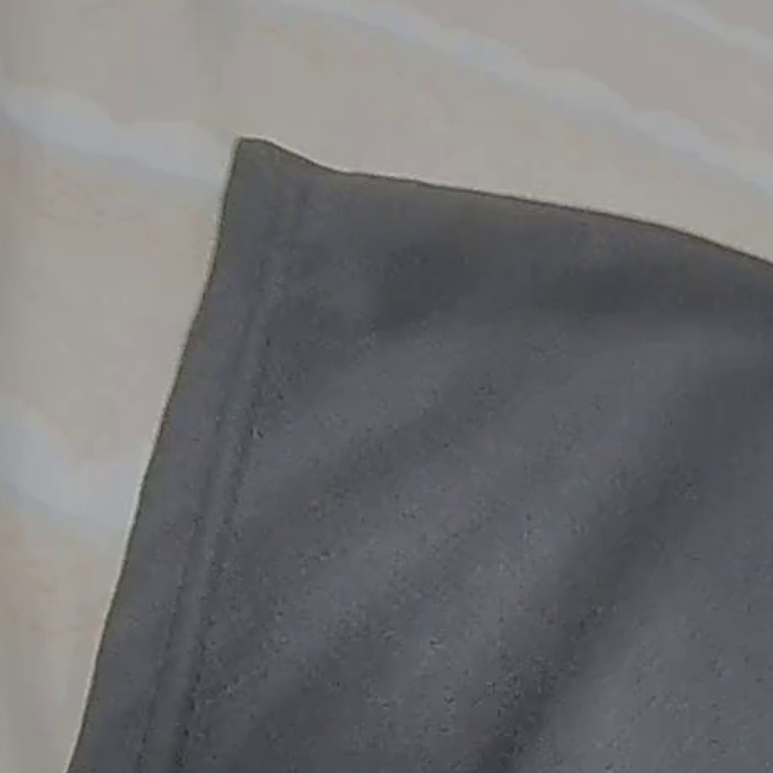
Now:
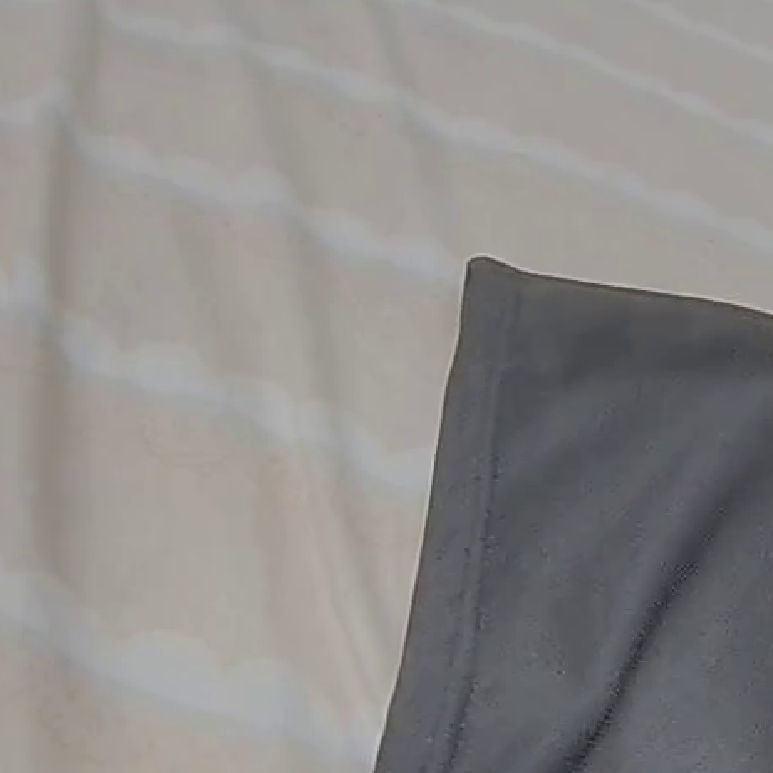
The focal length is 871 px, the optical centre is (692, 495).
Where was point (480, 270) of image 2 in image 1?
[249, 158]
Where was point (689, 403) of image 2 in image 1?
[575, 367]
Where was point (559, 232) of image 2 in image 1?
[387, 116]
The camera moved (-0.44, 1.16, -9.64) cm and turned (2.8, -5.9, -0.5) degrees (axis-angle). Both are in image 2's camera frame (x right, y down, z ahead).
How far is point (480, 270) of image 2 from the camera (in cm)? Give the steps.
Same point in image 1: (249, 158)
Lens distortion: too large to triangulate
Depth ~ 26.0 cm
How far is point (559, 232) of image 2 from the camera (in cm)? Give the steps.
Same point in image 1: (387, 116)
Lens distortion: too large to triangulate
Depth ~ 29.8 cm
